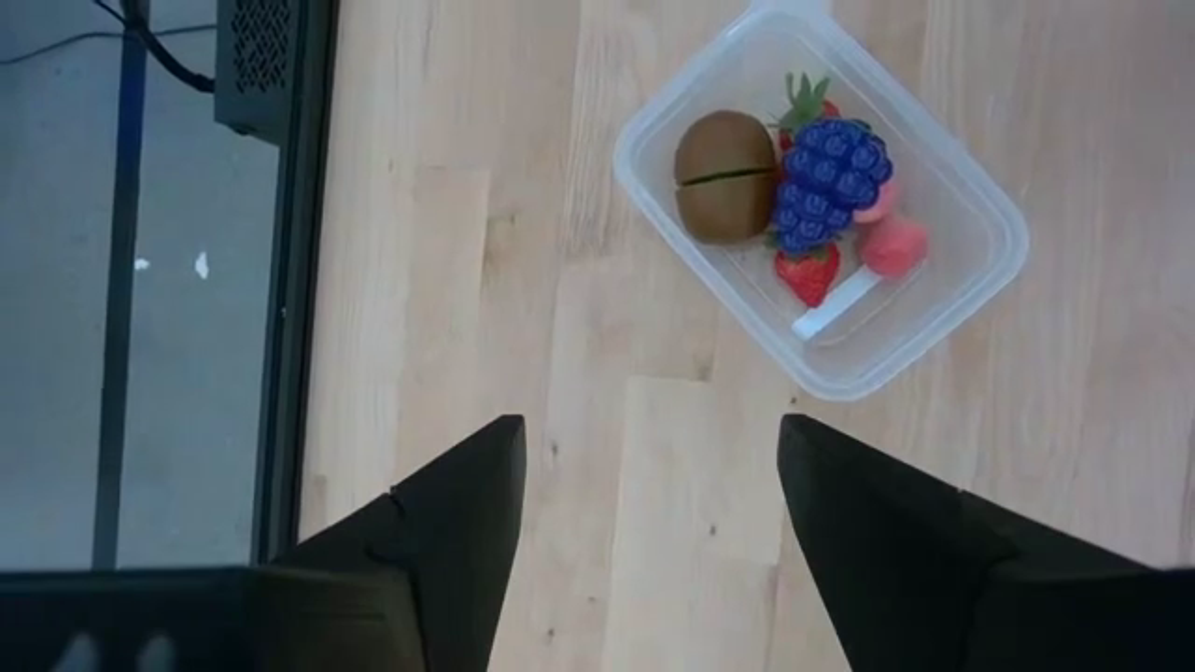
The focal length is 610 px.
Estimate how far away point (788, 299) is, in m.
0.33
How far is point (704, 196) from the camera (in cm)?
29.7
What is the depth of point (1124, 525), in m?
0.30
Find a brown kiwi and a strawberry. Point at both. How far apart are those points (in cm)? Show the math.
Brown kiwi: pixel (723, 168), depth ≈ 29.1 cm
Strawberry: pixel (807, 271), depth ≈ 29.8 cm
Difference across the image ≈ 6.5 cm
Depth difference = 29.8 - 29.1 = 0.7 cm
Total distance = sqrt(difference across the image^2 + depth difference^2) = sqrt(6.5^2 + 0.7^2) = 6.5 cm
